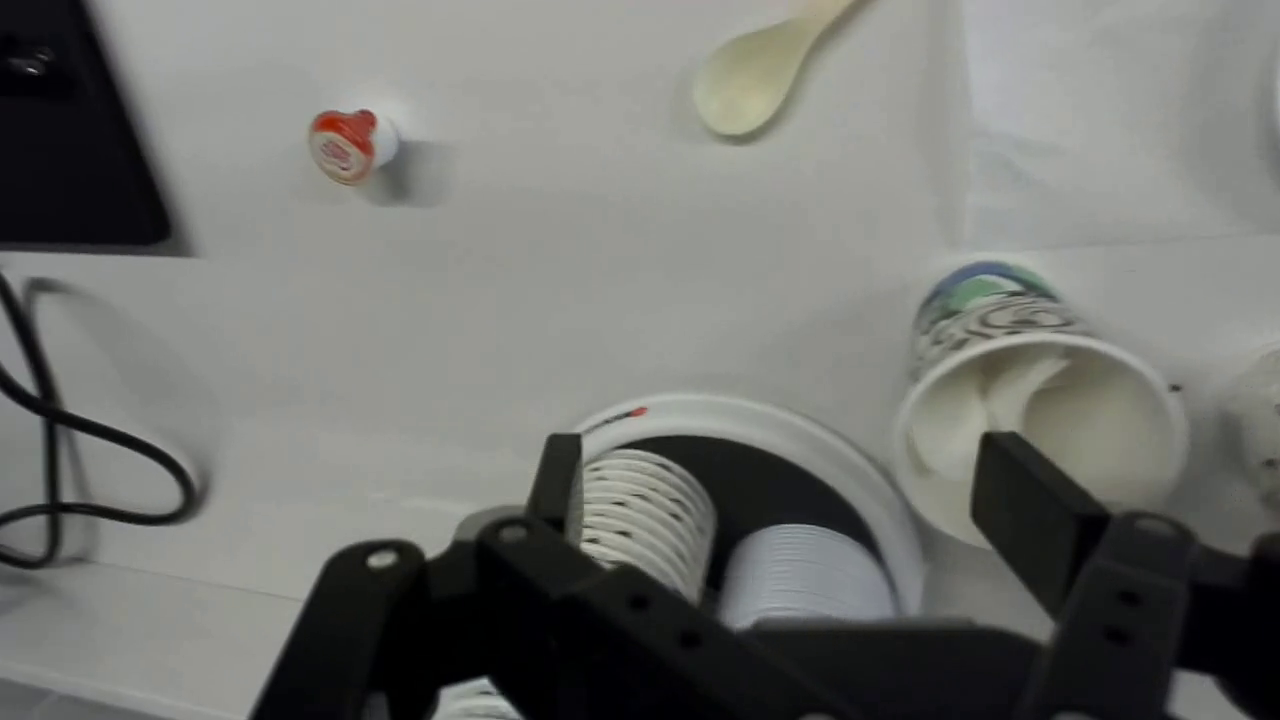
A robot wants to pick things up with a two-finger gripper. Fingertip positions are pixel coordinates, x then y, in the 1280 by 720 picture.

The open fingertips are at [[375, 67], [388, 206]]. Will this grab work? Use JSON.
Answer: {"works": true}

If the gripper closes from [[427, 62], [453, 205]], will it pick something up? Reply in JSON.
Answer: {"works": false, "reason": "misses"}

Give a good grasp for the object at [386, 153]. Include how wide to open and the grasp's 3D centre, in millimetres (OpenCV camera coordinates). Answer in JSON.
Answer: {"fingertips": [[345, 80], [396, 190]], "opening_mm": 57, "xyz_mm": [-139, -116, 374]}

